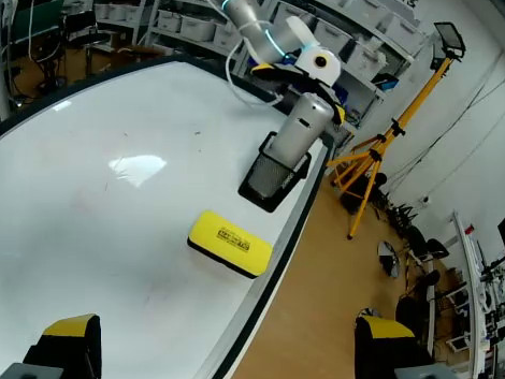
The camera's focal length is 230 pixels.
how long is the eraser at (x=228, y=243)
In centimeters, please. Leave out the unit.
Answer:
11.1
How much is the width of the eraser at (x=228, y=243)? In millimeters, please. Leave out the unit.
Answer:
55
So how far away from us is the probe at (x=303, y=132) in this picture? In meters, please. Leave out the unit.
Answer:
0.280
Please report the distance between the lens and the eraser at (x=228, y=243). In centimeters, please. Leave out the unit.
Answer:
29.4
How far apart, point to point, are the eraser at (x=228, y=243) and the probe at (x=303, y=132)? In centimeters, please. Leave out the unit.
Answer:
18.2
